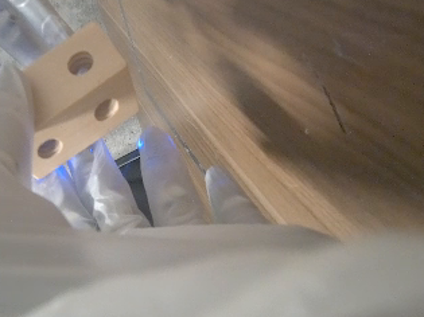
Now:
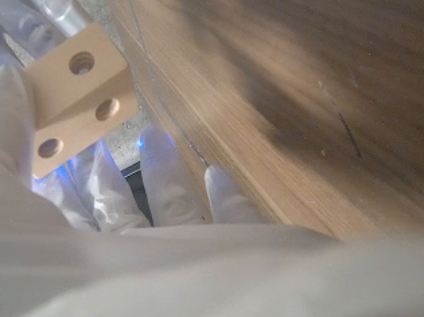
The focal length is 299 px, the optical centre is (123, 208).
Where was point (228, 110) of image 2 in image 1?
[213, 97]
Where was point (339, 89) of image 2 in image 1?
[326, 64]
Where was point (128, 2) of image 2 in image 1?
out of view
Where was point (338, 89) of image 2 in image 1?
[325, 64]
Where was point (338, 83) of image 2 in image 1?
[325, 58]
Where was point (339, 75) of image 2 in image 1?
[326, 49]
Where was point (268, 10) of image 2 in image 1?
out of view
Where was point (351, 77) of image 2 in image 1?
[339, 49]
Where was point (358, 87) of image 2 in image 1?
[345, 60]
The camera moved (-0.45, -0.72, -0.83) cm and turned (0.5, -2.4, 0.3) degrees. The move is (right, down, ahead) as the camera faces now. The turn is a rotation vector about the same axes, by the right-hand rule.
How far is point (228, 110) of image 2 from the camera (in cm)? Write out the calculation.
Same point in image 1: (213, 97)
Lens distortion: small, but non-square pixels can throw off triangulation
Depth ~ 25.8 cm
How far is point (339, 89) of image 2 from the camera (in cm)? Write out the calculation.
Same point in image 1: (326, 64)
Lens distortion: small, but non-square pixels can throw off triangulation
Depth ~ 12.8 cm
